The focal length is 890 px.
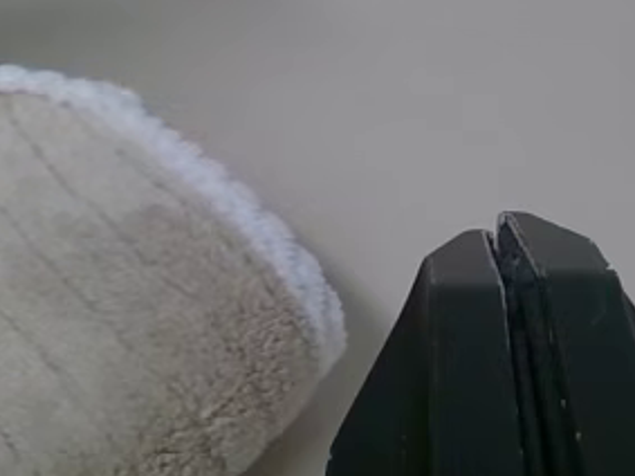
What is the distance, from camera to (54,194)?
0.639 ft

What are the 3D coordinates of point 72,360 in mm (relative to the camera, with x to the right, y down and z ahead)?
(-44, 22, 169)

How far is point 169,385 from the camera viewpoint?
164 millimetres

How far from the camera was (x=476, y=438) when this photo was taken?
62mm

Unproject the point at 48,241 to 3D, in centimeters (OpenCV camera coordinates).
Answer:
(-5.4, 0.0, 18.7)

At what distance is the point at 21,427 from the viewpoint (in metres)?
0.16

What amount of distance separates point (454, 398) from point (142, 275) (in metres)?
0.12

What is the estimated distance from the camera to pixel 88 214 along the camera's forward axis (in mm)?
190

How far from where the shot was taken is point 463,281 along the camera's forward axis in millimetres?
76

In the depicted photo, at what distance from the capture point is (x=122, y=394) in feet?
0.54

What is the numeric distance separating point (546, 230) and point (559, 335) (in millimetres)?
23

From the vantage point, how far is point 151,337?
0.555ft

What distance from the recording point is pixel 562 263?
0.250ft

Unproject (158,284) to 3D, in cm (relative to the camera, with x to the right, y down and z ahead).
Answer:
(-3.0, 0.9, 17.6)
